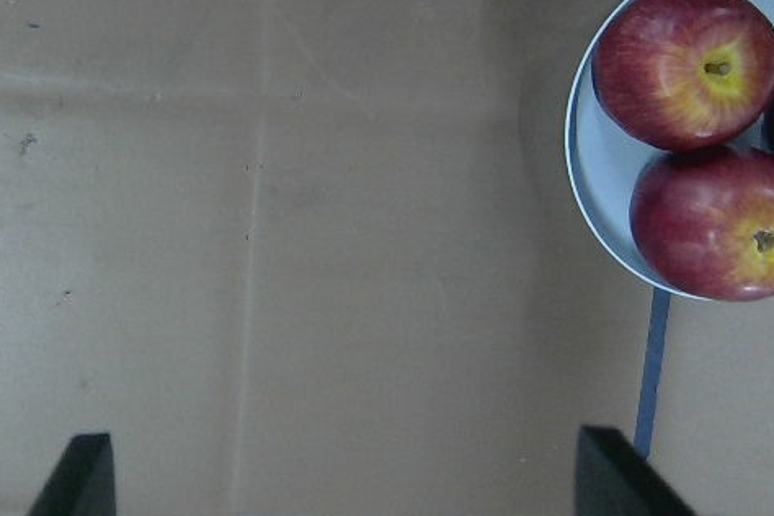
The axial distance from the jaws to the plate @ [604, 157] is 0.25 m.
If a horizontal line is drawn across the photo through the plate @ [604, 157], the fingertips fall below it.
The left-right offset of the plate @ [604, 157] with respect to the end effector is 0.16 m to the right.
